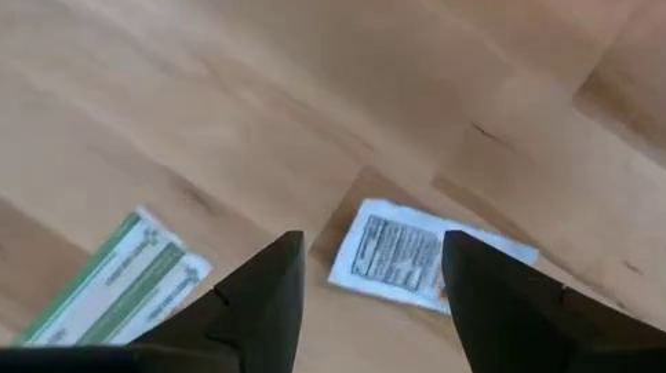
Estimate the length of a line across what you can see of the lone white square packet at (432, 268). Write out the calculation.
True size ≈ 3.2 cm
Endpoints: (421, 307), (447, 220)
Size in the image = √((447 - 421)² + (307 - 220)²) = 91 px
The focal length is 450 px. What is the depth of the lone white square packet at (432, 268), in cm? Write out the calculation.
Depth = focal length · true size / size in the image = 450 · 3.2 / 91 = 15.8 cm
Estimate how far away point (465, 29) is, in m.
0.143
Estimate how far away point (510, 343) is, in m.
0.073
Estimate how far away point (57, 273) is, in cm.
16.3
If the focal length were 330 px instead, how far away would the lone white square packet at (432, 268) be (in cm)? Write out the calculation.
Depth = focal length · true size / size in the image = 330 · 3.2 / 91 = 11.6 cm
